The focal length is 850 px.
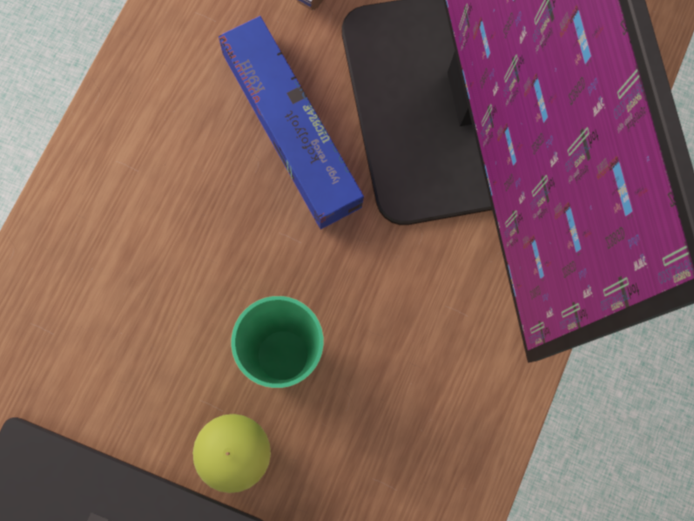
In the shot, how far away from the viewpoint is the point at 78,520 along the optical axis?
2.319 ft

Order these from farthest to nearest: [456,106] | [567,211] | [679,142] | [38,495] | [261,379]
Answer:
[456,106] → [38,495] → [261,379] → [567,211] → [679,142]

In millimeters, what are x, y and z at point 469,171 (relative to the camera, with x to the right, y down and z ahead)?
(113, -82, 784)

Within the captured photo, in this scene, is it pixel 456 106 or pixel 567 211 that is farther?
pixel 456 106

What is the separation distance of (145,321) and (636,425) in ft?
3.911

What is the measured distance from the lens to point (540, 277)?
0.591m

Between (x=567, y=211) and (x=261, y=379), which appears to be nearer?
(x=567, y=211)

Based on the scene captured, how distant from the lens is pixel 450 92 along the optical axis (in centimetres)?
80.0

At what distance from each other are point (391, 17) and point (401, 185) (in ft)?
0.548

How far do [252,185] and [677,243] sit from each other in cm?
47.4

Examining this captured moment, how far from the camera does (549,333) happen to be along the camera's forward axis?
0.594m

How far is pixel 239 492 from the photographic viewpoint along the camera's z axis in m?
0.728

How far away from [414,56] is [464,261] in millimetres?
202

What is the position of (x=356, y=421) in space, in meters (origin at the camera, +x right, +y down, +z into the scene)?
(0.008, 0.141, 0.743)

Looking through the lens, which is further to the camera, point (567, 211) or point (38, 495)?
point (38, 495)

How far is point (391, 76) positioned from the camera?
31.55 inches

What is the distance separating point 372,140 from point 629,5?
1.370 feet

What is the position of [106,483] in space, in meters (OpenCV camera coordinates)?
(-0.202, 0.187, 0.714)

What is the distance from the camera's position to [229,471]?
0.676 metres

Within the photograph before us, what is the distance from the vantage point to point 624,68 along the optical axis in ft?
1.306

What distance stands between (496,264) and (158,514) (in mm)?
367

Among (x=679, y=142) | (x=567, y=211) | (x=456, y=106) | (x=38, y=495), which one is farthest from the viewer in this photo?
(x=456, y=106)

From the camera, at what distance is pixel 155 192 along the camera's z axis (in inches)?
30.72
